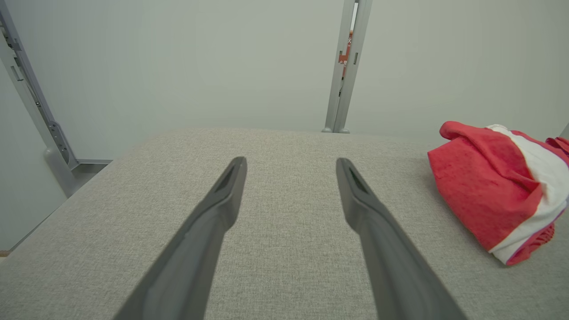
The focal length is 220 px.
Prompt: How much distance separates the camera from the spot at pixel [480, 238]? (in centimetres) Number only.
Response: 22.0

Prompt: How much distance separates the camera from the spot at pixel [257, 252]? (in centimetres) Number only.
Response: 21.4

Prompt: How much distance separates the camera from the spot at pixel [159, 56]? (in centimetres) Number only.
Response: 65.5

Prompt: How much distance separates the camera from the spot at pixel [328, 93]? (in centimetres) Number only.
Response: 73.4

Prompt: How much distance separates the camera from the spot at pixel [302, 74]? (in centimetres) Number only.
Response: 70.0

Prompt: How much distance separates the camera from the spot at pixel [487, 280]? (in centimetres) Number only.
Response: 19.8

